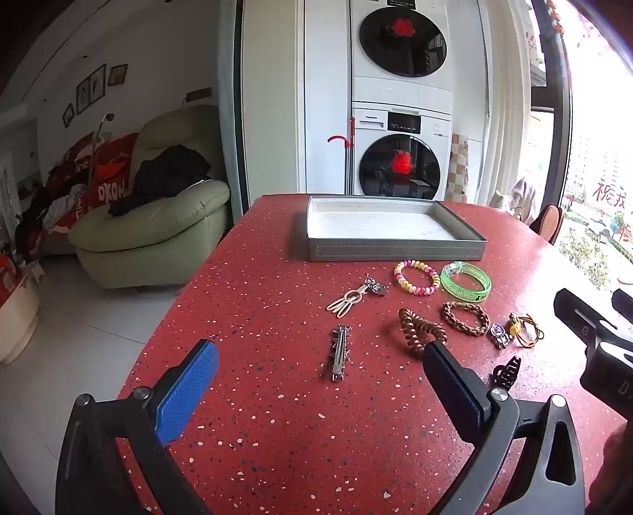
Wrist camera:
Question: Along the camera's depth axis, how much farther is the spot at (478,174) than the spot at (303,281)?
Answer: ~105.6 centimetres.

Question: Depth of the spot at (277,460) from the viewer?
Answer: ~13.0 centimetres.

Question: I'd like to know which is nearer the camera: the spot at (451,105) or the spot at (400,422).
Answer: The spot at (400,422).

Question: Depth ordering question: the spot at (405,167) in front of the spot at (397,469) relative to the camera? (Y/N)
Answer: N.

